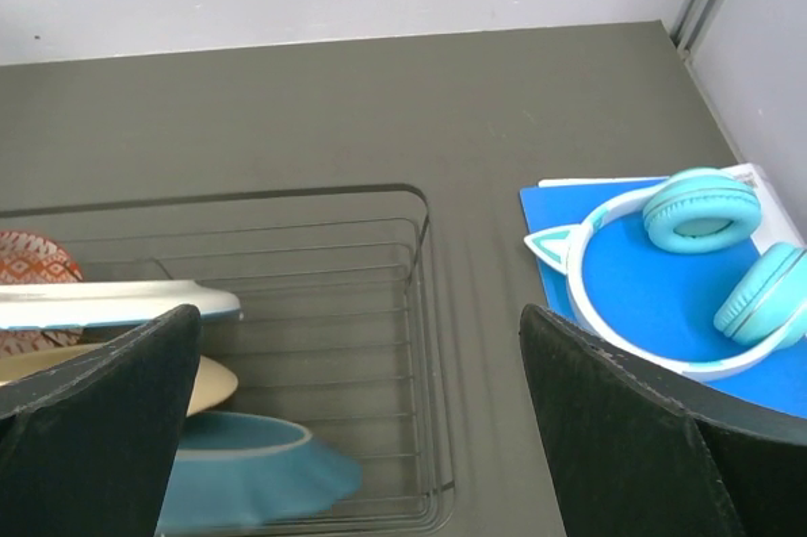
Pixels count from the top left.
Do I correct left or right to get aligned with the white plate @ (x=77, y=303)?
left
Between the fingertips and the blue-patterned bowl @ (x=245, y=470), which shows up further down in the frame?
the blue-patterned bowl @ (x=245, y=470)
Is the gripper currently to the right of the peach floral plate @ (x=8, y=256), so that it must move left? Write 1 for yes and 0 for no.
1
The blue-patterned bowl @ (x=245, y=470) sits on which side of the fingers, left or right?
left
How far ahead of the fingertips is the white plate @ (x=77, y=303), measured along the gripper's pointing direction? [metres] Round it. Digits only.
0.08
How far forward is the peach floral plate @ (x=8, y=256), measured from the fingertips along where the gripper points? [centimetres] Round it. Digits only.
19
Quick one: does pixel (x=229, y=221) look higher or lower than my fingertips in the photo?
higher
